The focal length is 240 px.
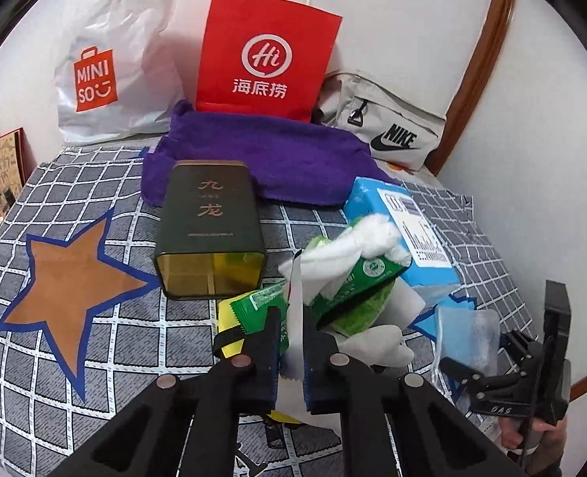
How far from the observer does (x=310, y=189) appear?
0.285m

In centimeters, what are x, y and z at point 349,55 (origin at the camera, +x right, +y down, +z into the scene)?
(13.3, -43.4, 43.8)

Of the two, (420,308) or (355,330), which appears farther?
(420,308)

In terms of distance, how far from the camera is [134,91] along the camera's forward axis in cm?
25.1

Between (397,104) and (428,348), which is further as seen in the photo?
(397,104)

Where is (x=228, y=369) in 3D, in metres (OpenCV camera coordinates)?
(-0.021, 0.043, 0.070)

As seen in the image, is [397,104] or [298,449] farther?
[397,104]

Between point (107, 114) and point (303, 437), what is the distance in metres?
0.468

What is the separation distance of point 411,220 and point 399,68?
501mm

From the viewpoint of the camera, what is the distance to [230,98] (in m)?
0.376

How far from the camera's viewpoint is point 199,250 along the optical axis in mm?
146

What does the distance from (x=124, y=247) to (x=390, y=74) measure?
670mm

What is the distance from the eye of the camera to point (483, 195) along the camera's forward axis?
1.790ft

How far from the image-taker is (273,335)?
94 millimetres

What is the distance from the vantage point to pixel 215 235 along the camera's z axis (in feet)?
0.517

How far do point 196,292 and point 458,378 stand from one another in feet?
0.836

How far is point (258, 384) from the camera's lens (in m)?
0.068
